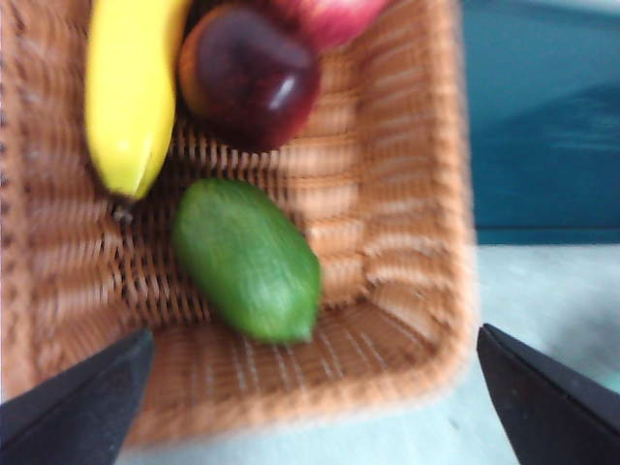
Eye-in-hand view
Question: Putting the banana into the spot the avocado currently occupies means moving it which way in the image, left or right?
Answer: Right

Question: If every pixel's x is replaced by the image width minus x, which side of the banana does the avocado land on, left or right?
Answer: Left

